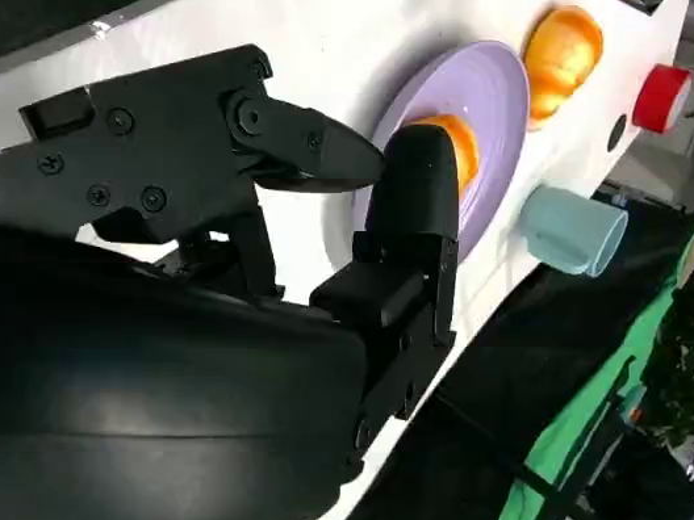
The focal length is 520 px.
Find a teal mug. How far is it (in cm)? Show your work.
Location: (571, 233)
Edge pixels: (519, 216), (617, 248)
Span in the image = sqrt((617 - 519)^2 + (248 - 216)^2) = 103 px
True span ≈ 11.3 cm
Distance = focal length * true span / span in the image = 520 * 11.3 / 103 = 57.0 cm
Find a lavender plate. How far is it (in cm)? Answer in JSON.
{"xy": [485, 117], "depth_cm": 40.2}
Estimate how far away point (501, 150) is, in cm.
43.0
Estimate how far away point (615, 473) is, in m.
3.027
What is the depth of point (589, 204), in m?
0.553
